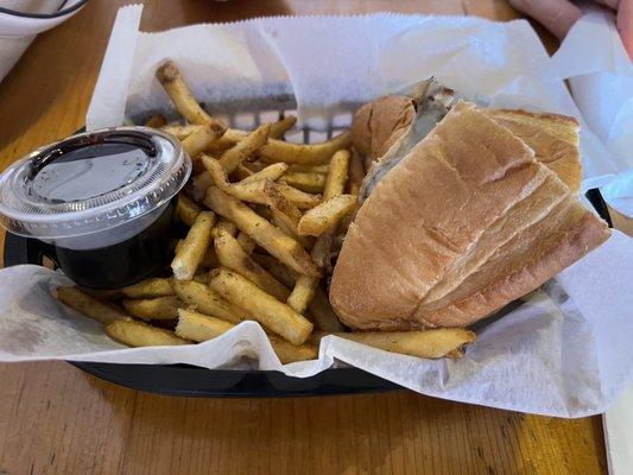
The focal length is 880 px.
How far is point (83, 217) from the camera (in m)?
0.336
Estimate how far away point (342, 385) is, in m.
0.327
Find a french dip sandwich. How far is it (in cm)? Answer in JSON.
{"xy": [459, 210], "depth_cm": 31.9}
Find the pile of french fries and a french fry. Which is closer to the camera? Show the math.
Pile of french fries: at (253, 244), depth ≈ 37.7 cm
French fry: at (416, 341), depth ≈ 33.2 cm
Comparison: 33.2 < 37.7
Closer to the camera: french fry
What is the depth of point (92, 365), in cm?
32.9
